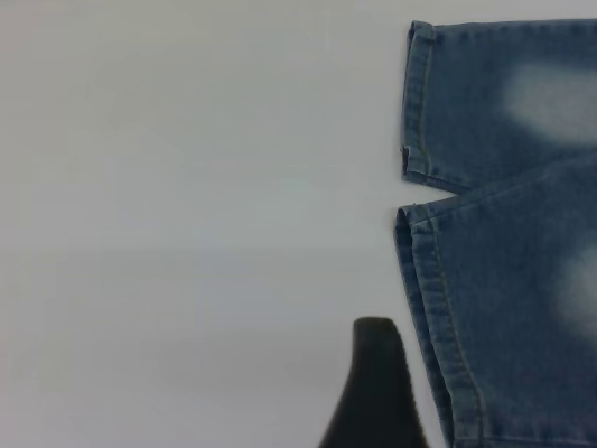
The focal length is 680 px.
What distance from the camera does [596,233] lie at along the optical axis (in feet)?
1.640

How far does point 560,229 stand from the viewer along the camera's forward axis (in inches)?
19.74

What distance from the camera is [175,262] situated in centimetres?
48.6

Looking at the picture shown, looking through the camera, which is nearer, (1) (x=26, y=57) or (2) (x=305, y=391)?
(2) (x=305, y=391)

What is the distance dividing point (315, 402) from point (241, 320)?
0.244 feet

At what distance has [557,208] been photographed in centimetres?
51.1

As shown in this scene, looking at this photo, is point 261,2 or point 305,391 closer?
point 305,391

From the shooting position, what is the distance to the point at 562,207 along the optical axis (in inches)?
20.15

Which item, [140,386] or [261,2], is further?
[261,2]

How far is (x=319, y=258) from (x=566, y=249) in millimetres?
174

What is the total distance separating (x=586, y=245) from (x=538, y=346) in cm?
9.1

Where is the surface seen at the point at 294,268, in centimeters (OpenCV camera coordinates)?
(-0.3, 3.2, 48.7)

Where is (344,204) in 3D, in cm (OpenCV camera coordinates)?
(3.5, -1.5, 51.9)

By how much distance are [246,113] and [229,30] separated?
0.103 m

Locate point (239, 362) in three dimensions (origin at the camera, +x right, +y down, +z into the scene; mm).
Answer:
(-38, 89, 444)

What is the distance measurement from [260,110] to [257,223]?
114mm

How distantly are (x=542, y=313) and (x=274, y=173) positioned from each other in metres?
0.219

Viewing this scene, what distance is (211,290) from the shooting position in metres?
0.474

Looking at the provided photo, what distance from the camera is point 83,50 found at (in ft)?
1.979

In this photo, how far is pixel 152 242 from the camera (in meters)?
0.495

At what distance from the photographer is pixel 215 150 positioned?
1.790 feet
